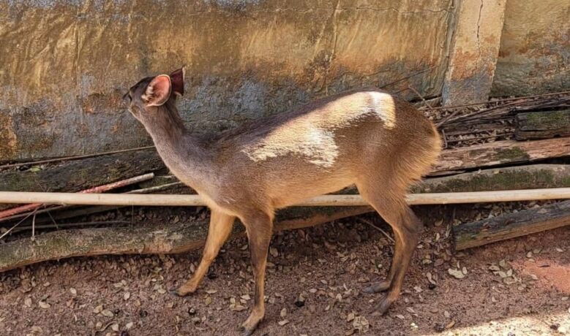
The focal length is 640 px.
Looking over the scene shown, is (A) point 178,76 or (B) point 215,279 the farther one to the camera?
(B) point 215,279

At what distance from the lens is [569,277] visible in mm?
4727

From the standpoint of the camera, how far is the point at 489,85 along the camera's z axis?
5.76m

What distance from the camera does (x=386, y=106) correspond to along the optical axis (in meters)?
4.14

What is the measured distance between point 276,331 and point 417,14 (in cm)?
282

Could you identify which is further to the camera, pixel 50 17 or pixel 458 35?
pixel 458 35

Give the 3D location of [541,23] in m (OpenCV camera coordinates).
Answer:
(2.34, -1.32, 5.86)

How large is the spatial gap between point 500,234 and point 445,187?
56cm

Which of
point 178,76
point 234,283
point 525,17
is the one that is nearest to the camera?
point 178,76

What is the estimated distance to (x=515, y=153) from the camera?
534 centimetres

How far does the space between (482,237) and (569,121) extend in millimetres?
1357

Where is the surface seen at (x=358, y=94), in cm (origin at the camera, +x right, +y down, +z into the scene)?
(48, -48, 419)

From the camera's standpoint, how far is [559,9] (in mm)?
5816

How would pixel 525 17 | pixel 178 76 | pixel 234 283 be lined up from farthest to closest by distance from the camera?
pixel 525 17 > pixel 234 283 > pixel 178 76

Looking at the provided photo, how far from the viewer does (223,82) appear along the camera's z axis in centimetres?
493

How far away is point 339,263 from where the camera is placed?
4.98 meters

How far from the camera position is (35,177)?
183 inches

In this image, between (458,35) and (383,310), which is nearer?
(383,310)

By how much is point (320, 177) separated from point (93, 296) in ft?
6.14

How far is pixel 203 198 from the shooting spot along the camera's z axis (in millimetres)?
4184

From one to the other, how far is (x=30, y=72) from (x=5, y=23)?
14.5 inches

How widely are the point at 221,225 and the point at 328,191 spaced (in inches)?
32.2

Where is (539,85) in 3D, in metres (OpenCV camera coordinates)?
(2.41, -0.78, 6.09)
